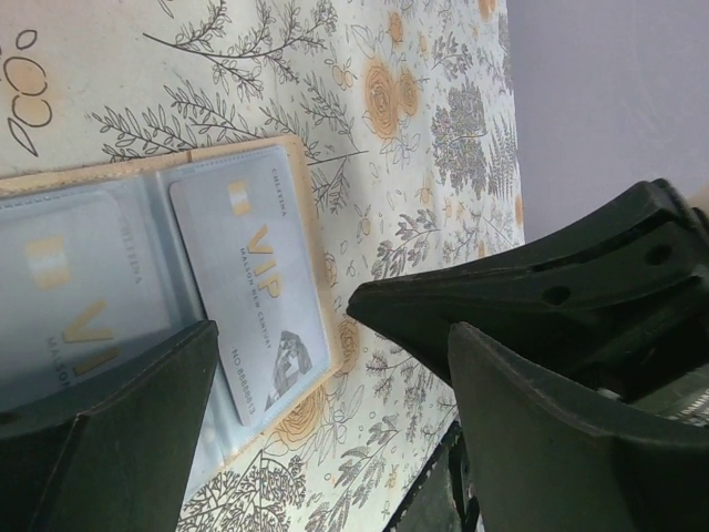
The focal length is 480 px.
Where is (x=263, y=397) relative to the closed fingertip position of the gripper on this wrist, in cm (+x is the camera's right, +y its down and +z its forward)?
(-2.6, 2.7, 2.1)

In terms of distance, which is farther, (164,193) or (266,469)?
(266,469)

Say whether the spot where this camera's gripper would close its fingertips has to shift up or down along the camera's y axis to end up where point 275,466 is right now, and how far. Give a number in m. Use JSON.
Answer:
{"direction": "down", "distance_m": 0.060}

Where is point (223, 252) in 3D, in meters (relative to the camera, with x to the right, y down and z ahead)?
(-0.043, -0.004, 0.155)

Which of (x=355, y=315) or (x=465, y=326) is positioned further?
(x=355, y=315)

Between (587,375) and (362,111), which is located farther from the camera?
(362,111)

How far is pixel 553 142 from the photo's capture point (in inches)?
24.73

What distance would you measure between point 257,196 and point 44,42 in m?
0.08

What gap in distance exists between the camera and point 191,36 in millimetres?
156

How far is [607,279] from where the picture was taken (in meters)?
0.16

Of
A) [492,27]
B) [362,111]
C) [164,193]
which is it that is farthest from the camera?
[492,27]

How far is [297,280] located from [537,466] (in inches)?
4.79

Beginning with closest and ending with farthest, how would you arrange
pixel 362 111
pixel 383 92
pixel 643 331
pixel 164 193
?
1. pixel 164 193
2. pixel 643 331
3. pixel 362 111
4. pixel 383 92

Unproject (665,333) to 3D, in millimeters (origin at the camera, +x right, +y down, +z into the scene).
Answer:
(104, 22, 161)

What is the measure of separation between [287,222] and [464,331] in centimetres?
8.4

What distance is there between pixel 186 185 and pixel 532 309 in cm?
12.4

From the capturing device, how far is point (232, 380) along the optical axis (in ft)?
0.52

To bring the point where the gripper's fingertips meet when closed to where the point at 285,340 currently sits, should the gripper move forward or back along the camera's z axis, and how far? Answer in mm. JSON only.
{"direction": "forward", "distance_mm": 33}

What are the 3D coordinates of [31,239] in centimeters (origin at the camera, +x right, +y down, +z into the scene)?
(-7.4, -0.6, 10.7)

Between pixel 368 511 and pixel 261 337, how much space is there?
0.457 feet

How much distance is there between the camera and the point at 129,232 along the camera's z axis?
0.411ft

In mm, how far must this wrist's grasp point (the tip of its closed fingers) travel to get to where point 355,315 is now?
54

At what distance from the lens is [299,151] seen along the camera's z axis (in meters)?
0.20

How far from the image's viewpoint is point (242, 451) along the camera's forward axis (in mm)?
172

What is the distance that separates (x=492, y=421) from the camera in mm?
109

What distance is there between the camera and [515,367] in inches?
4.11

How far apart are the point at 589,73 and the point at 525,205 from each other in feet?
0.58
